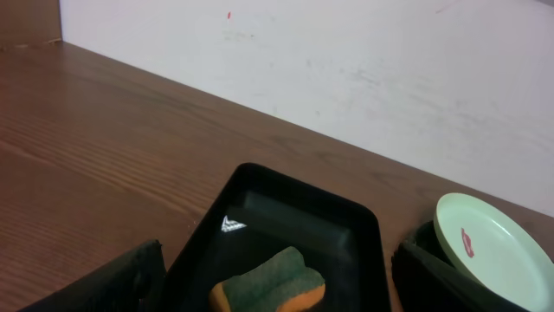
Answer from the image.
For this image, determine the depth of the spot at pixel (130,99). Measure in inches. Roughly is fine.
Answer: 20 in
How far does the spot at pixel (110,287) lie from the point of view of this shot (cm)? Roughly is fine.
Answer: 7 cm
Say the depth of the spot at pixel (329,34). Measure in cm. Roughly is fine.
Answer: 53 cm
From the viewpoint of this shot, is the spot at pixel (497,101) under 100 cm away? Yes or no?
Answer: yes
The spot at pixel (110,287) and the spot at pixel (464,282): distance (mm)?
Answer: 84 mm
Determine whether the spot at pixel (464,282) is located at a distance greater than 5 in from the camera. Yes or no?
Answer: no
